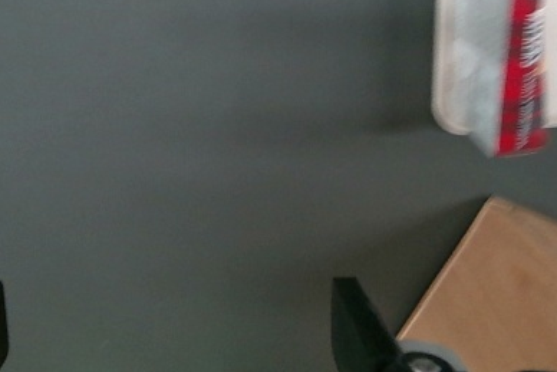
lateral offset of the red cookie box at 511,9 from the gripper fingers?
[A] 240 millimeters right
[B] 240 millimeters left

[A] 240 millimeters right

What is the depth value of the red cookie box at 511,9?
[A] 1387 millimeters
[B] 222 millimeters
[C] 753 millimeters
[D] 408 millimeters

[D] 408 millimeters

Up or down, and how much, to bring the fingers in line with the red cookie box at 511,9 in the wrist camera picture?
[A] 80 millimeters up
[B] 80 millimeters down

[A] 80 millimeters up

